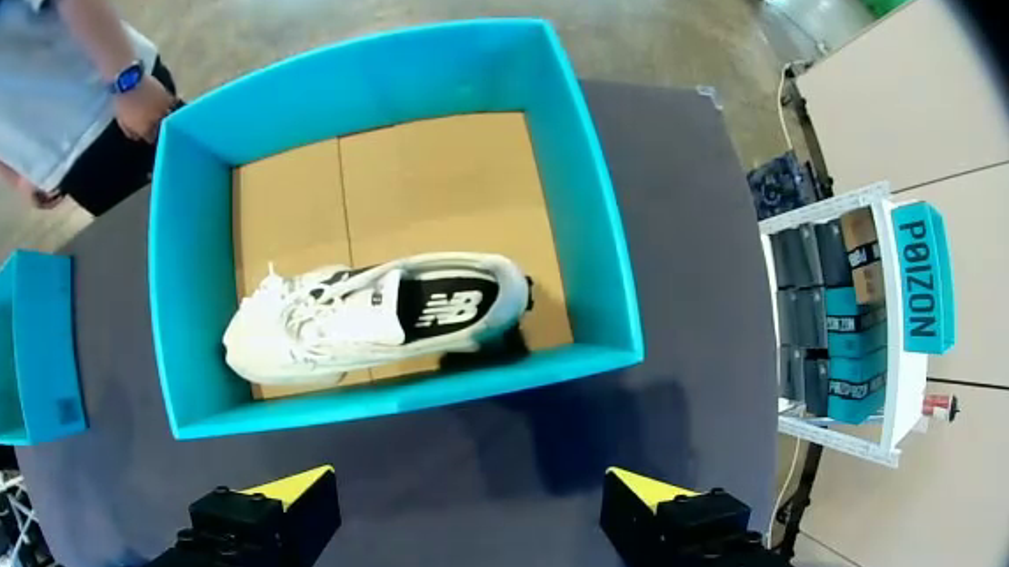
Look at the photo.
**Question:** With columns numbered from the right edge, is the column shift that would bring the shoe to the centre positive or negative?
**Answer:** Negative

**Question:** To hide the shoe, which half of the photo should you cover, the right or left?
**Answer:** Left

